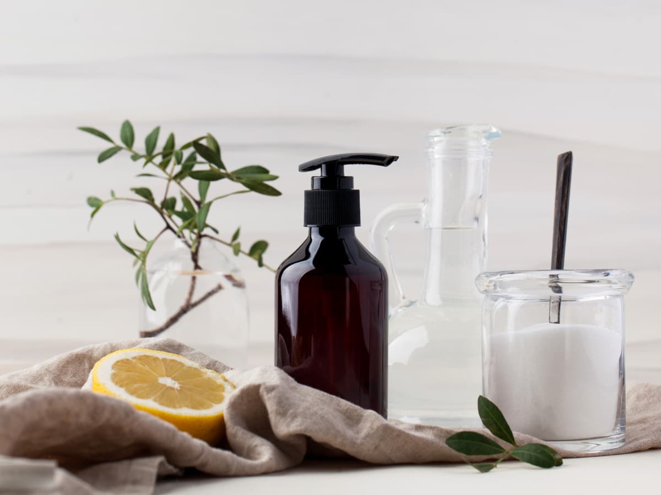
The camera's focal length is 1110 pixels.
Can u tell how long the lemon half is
Judging from the image, the lemon half is about 7.0cm long.
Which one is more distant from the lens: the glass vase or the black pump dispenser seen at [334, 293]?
As for the glass vase and the black pump dispenser seen at [334, 293], the farther away is the glass vase.
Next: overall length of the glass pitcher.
In the real world, the longest dimension of the glass pitcher is about 17.2cm.
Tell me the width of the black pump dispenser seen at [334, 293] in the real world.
The black pump dispenser seen at [334, 293] is roughly 5.8cm across.
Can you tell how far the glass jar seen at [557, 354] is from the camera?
The camera is separated from the glass jar seen at [557, 354] by 57.1cm.
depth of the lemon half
Seen from the camera, the lemon half lies at a depth of 56.9cm.
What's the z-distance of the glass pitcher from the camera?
The glass pitcher has a depth from the camera of 64.1cm.
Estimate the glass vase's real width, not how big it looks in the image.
The real width of the glass vase is roughly 7.8cm.
